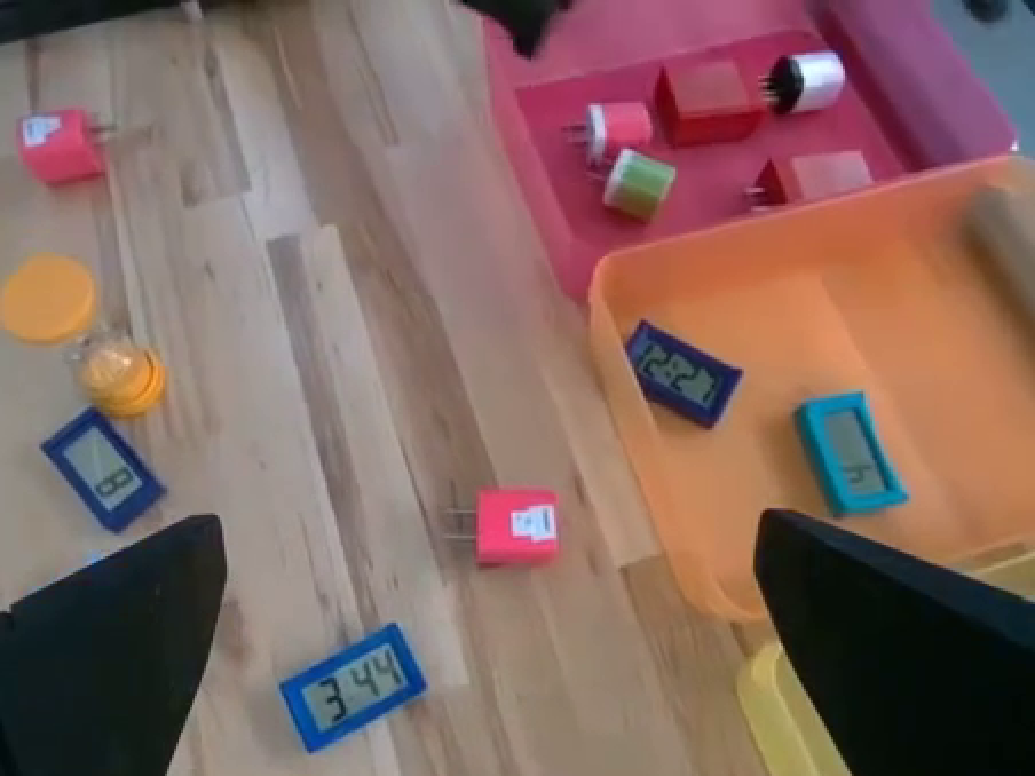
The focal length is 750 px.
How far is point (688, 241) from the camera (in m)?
0.38
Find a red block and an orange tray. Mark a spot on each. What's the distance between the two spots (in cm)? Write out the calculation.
Red block: pixel (708, 94), depth ≈ 45.7 cm
Orange tray: pixel (846, 296), depth ≈ 43.3 cm
Offset across the image ≈ 14.7 cm
Depth offset = 45.7 - 43.3 = 2.4 cm
Distance = √(offset across the image² + depth offset²) = √(14.7² + 2.4²) = 14.9 cm
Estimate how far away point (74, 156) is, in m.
0.46
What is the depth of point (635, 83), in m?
0.50
